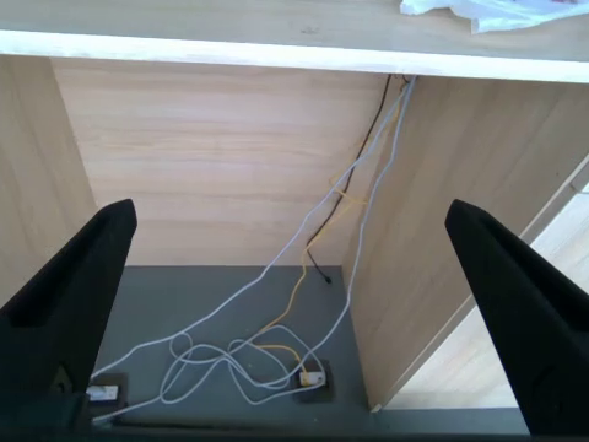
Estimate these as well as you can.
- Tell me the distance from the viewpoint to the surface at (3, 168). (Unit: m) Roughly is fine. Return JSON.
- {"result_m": 0.63}
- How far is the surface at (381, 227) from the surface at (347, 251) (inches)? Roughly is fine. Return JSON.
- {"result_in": 11}
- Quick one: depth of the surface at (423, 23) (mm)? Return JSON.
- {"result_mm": 369}
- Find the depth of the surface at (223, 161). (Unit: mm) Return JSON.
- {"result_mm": 1026}
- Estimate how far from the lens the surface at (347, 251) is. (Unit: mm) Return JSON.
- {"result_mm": 1319}
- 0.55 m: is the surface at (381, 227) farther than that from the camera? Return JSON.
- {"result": true}
